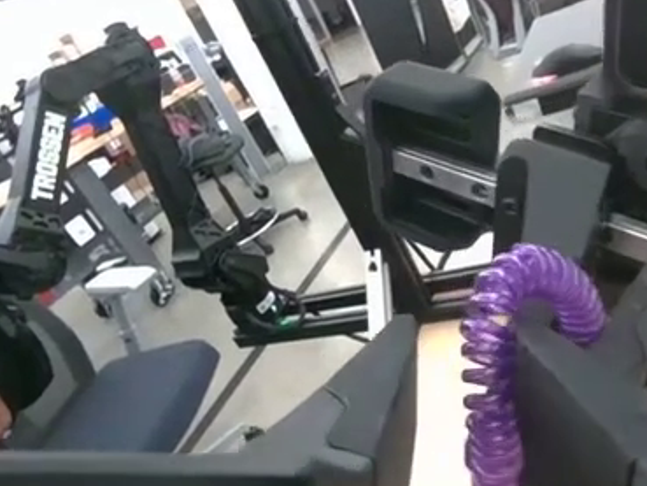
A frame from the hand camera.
Operator: What's the distance from my viewpoint to the surface at <360, 302>?
[A] 163 mm [B] 78 mm [C] 341 mm [D] 712 mm
Robot: D
Operator: How far is the surface at <586, 127> from me, looking through this camera?
[A] 54 mm [B] 153 mm [C] 32 mm [D] 91 mm
Robot: B
Operator: How far is the surface at <137, 141> from me, looking through this camera?
[A] 1766 mm [B] 685 mm [C] 1100 mm [D] 2836 mm
Robot: B
Operator: quick q: the surface at <130, 288> farther from cam than the surface at <9, 260>?
[A] No [B] Yes
Robot: B
Operator: Give me the direct distance from the surface at <586, 127> to the surface at <137, 141>.
[A] 1062 mm [B] 347 mm [C] 607 mm
Robot: C
Operator: Quick one: the surface at <199, 239> nearer the lens than the surface at <323, 83>?
[A] Yes [B] No
Robot: B
